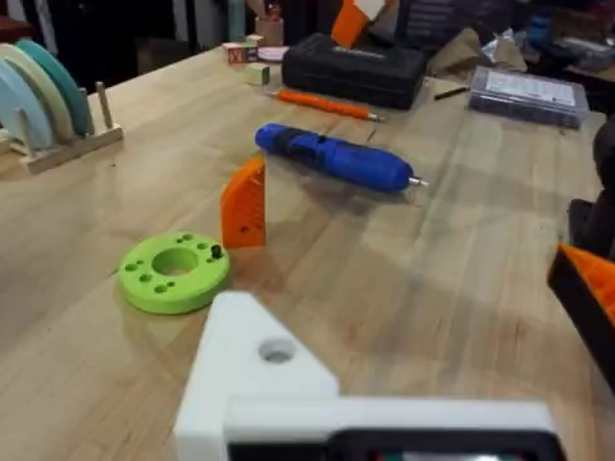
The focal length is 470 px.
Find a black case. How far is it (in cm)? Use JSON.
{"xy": [370, 76], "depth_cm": 76.7}
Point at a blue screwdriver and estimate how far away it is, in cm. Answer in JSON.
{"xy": [364, 165], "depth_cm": 54.2}
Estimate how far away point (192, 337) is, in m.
0.357
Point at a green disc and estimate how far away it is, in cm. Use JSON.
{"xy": [174, 268], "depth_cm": 41.1}
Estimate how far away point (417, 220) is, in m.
0.515
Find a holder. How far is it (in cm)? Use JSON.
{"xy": [40, 159], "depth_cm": 52.5}
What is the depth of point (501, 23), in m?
1.559
